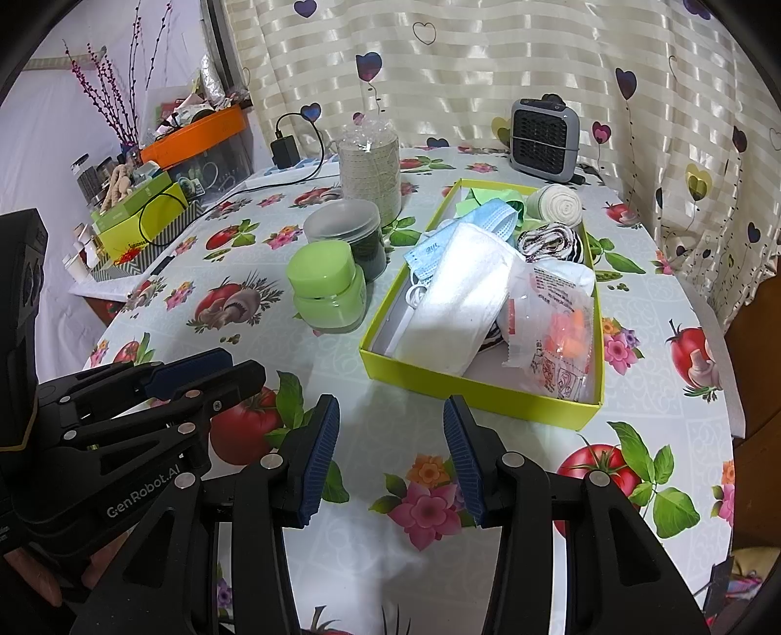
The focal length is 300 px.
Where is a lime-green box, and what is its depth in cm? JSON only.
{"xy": [503, 400], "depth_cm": 16.1}
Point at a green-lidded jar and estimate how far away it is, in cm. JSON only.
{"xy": [329, 287], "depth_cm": 20.5}
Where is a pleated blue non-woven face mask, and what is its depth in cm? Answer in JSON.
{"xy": [494, 217], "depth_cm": 18.1}
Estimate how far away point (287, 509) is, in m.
0.064
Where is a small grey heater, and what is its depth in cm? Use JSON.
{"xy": [543, 129], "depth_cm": 34.3}
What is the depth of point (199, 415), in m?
0.101
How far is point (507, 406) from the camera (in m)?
0.165
